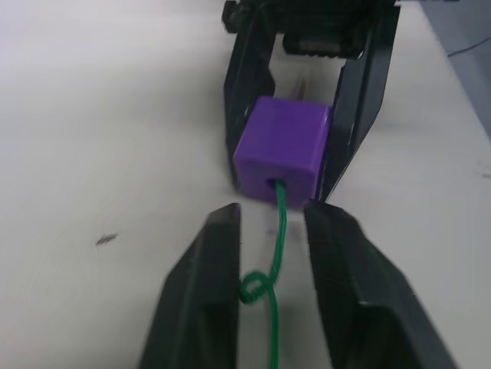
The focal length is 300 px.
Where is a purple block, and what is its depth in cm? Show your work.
Position in the image: (280, 146)
Endpoints: (239, 142), (321, 158)
Span in pixels = sqrt((321 - 239)^2 + (158 - 142)^2) = 84 px
True span: about 2.9 cm
Distance = focal length * true span / span in pixels = 300 * 2.9 / 84 = 10.4 cm
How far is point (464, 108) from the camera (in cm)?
15.9
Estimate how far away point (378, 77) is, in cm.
10.7
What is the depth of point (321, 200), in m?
0.110
